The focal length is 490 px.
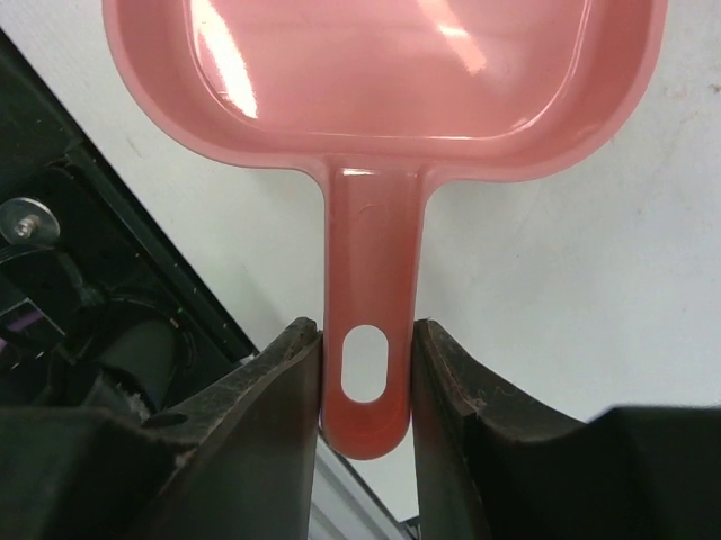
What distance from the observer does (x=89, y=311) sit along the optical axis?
0.886ft

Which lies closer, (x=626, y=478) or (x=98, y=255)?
(x=626, y=478)

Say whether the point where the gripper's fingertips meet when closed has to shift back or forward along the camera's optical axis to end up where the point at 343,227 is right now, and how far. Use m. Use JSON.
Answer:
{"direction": "back", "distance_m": 0.027}

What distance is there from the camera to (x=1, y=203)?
0.250m

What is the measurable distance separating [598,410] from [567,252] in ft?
0.430

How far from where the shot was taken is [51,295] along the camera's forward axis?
0.274 m

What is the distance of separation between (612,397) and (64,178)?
35.5 centimetres

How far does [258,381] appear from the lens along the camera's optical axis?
92 mm

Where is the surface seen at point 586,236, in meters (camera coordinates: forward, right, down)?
(0.269, 0.126, -0.019)

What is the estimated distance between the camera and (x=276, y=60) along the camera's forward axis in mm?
136

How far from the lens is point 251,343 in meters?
0.304

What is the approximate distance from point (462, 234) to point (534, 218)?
0.040m

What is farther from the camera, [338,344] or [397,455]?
[397,455]

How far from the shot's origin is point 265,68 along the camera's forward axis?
13.6 cm

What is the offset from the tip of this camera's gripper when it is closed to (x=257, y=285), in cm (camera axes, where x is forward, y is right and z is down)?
(12.9, -5.9, -0.9)

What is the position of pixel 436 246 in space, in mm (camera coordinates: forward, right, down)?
(270, 42, -13)

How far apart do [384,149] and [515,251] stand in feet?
0.525

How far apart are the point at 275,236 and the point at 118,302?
0.091 meters

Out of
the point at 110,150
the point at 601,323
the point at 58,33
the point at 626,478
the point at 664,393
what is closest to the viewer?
the point at 626,478

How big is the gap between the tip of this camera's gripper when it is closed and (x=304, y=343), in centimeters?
3.2

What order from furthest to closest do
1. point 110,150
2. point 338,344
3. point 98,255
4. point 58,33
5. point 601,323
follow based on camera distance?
point 601,323 > point 98,255 > point 110,150 > point 58,33 > point 338,344

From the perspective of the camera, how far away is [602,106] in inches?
4.80

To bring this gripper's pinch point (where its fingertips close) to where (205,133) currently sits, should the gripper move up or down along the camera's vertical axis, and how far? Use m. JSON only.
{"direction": "up", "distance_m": 0.052}

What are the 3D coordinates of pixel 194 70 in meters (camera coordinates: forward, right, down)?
(0.136, -0.046, -0.055)

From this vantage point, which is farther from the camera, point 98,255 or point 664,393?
point 664,393

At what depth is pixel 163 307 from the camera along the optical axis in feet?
0.868

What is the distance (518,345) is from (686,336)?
109mm
